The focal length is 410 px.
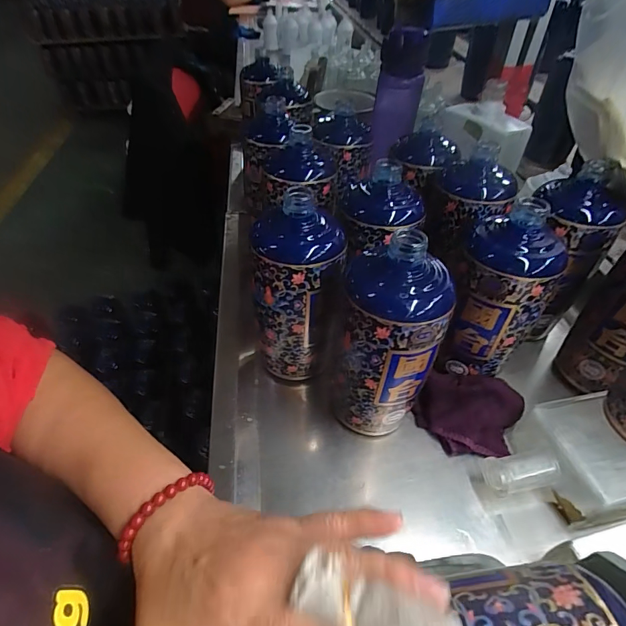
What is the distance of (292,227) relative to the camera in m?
0.321

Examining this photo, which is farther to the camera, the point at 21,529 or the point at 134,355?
the point at 134,355

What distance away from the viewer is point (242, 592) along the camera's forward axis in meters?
0.175

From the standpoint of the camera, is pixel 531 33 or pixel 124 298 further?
pixel 124 298

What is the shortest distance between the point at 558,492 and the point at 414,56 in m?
0.629

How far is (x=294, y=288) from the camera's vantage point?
329mm

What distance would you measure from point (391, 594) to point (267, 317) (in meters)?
0.236

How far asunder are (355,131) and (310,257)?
0.258 meters

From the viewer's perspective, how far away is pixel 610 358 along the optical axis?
39.5cm

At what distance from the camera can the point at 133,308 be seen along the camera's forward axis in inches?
44.80

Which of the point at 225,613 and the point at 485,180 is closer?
the point at 225,613

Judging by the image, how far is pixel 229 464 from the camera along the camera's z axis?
0.344 metres

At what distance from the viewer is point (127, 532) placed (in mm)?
221

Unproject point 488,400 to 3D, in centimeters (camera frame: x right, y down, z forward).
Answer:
(16.0, 8.0, 37.8)

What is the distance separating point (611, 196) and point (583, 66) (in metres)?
0.129

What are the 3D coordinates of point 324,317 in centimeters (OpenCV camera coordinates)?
(0.9, 0.4, 35.7)

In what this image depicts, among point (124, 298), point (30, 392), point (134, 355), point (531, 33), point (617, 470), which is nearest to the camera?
point (30, 392)

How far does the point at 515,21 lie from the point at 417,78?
0.187 m

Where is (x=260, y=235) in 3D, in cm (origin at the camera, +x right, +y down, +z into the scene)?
(-4.6, -6.6, 34.5)

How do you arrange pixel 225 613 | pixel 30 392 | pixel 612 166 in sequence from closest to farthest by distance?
1. pixel 225 613
2. pixel 30 392
3. pixel 612 166

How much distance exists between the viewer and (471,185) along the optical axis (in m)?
0.417

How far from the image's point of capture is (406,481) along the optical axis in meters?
0.354

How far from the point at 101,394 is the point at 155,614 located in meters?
0.174
